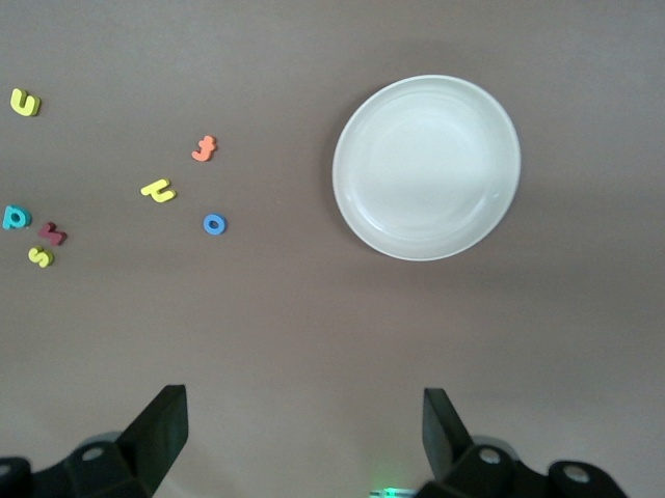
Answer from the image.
Q1. Give the distance from the end effector fingertips to the beige plate at (426, 167).
A1. 341 mm

